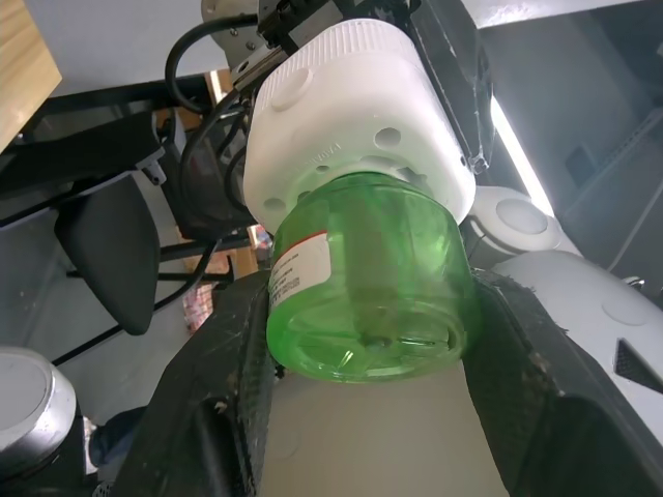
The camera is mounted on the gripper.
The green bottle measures 39 mm across.
